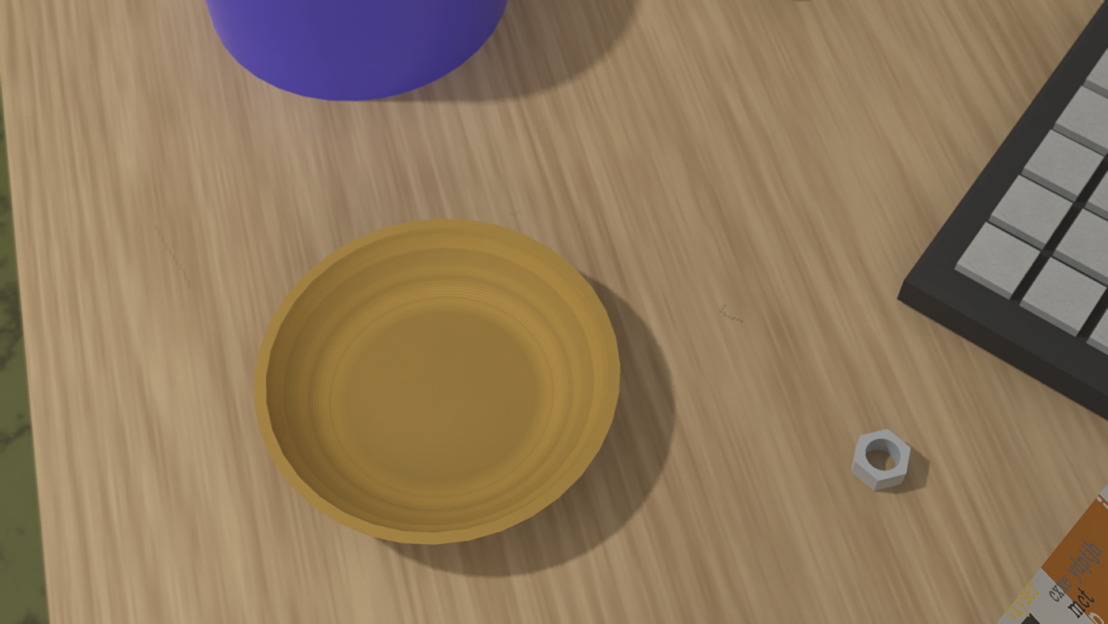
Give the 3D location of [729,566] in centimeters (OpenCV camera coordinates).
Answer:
(4.3, 6.3, 35.4)

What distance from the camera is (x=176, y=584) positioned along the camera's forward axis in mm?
355

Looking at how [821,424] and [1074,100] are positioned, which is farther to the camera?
[1074,100]

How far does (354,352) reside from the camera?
0.382m

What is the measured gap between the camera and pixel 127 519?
0.364 metres

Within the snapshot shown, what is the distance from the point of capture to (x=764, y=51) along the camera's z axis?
436 mm

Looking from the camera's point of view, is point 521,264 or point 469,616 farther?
point 521,264

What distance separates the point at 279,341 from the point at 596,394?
0.083 m

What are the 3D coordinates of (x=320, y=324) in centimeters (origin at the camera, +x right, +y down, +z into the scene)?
(-6.2, 0.3, 38.0)

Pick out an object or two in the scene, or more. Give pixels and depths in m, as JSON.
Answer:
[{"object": "nut", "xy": [887, 446], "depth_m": 0.366}]

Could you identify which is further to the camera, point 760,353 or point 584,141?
point 584,141

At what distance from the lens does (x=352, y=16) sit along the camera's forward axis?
0.398m

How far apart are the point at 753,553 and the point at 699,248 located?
9.1 centimetres

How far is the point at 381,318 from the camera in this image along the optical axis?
387 millimetres

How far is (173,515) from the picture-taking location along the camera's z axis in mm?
364

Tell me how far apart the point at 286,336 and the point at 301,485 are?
44 millimetres

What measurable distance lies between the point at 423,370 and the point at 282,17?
108 millimetres

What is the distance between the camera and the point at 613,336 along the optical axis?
0.368 m
